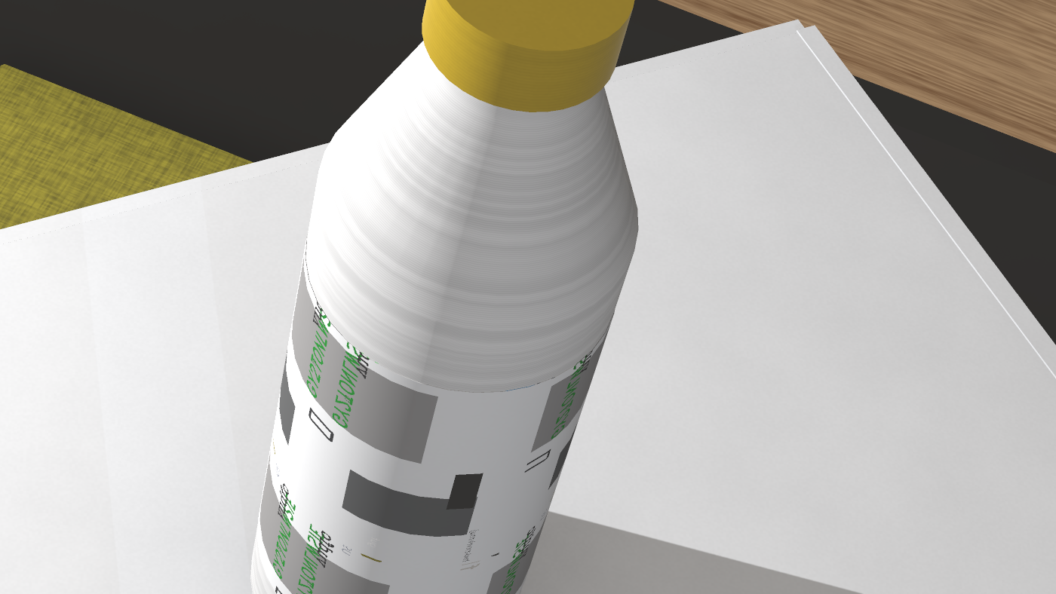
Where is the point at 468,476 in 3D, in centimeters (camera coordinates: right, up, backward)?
(-1.0, -3.0, -41.8)

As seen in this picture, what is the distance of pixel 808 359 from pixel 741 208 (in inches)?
1.73

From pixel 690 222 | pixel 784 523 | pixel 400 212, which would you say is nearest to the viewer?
pixel 400 212

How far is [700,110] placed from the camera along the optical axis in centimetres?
58.9

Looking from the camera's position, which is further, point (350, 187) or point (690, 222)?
point (690, 222)

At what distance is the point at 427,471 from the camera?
41.6cm

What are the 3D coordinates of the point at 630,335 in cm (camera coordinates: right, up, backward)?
(2.2, -0.8, -54.2)

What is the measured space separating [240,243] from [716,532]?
121 mm

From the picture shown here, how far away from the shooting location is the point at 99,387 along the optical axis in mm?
508

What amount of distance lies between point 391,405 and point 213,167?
86.8 cm

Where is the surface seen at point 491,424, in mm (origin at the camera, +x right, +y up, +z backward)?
(-6, -21, -407)

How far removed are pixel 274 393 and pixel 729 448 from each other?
0.097 metres

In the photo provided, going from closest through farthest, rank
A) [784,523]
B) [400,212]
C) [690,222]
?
[400,212], [784,523], [690,222]

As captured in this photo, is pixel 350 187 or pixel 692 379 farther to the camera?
pixel 692 379

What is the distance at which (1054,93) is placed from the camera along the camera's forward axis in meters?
2.624

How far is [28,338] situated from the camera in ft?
1.681

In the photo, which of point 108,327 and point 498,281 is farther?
point 108,327

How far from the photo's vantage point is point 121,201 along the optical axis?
539mm

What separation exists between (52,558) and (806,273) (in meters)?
0.185

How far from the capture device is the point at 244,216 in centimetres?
54.3

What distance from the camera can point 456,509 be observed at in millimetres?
425

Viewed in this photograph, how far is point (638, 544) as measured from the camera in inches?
19.98

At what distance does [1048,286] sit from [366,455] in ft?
2.519
